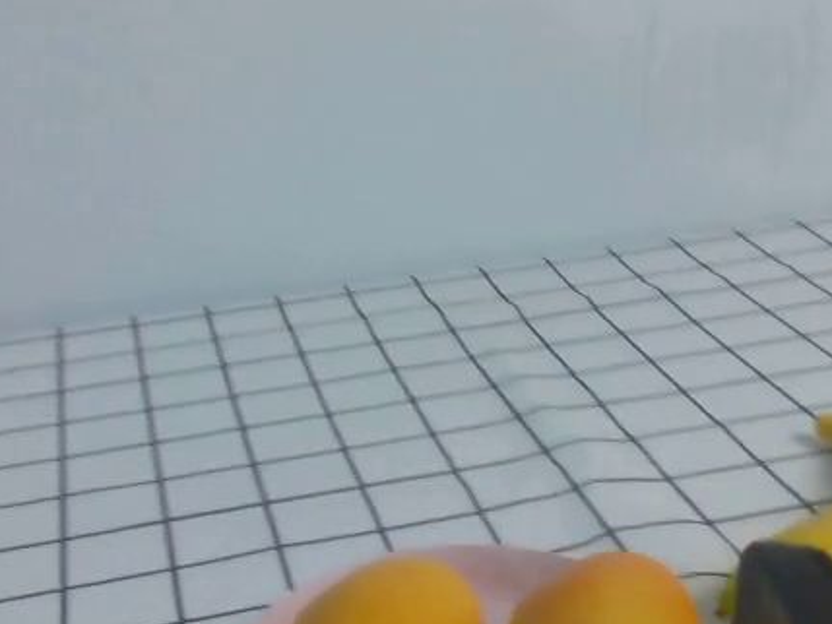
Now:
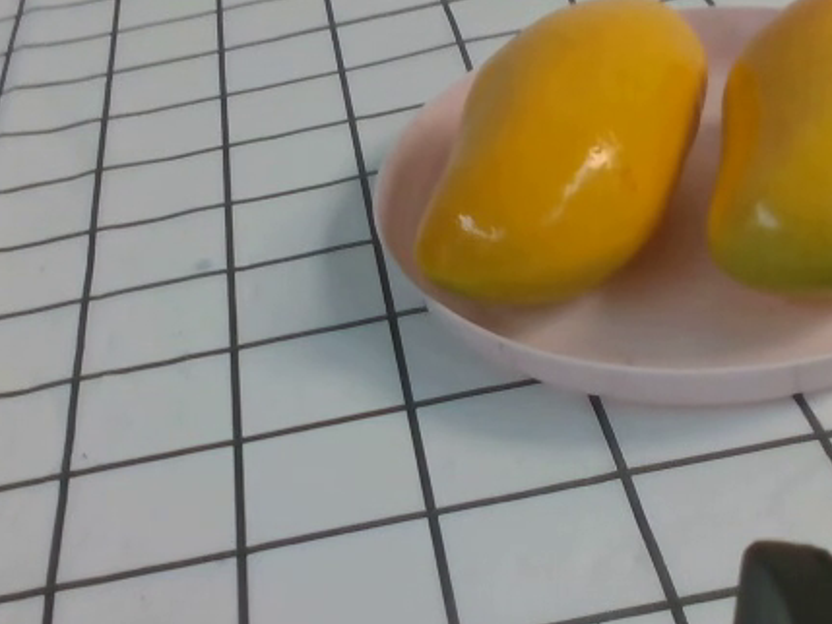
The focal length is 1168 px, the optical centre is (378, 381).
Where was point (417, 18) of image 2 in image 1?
[242, 518]
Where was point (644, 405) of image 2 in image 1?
out of view
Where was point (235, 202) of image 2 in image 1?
out of view
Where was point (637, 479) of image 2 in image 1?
out of view
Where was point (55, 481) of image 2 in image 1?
out of view
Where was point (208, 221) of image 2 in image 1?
out of view
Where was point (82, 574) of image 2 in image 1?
out of view
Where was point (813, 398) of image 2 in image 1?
out of view
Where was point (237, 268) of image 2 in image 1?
out of view
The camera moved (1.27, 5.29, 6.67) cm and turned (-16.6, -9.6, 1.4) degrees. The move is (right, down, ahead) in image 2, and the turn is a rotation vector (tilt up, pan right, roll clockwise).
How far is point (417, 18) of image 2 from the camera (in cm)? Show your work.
In image 1: (242, 518)
Lens distortion: small
With the camera's turn undone = (242, 518) rotated by (16.6, 9.6, -1.4) degrees = (439, 177)
Parallax in y = 177 - 18 = 159 px
Pixels from centre = 177 - 381 = -204 px
Depth = (focal length * move down - pixels from centre * move ahead) / parallax = (1168 * 5.29 - (-204) * 6.67) / 159 = (6178.72 - (-1360.68)) / 159 = 7539.4 / 159 = 47.4 cm
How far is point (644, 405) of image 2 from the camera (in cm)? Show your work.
In image 1: out of view, so can't triangulate
Estimated depth ≈ 30.0 cm
